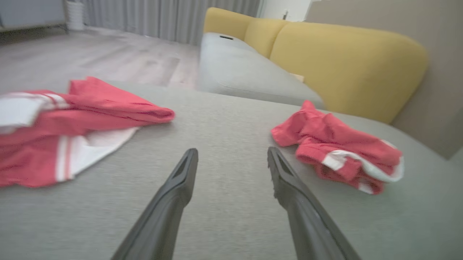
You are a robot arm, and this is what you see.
- I need the length of the crumpled garment.
- Approximately 185 millimetres
